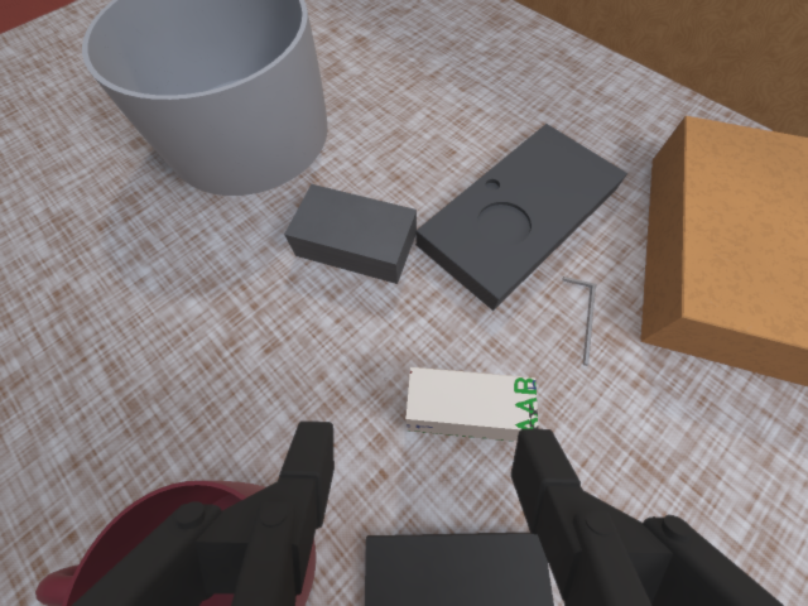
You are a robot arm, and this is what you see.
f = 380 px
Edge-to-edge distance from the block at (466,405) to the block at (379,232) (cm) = 8
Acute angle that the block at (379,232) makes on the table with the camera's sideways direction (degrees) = 18
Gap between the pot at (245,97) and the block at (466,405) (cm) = 19
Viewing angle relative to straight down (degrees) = 25
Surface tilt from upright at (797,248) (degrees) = 90
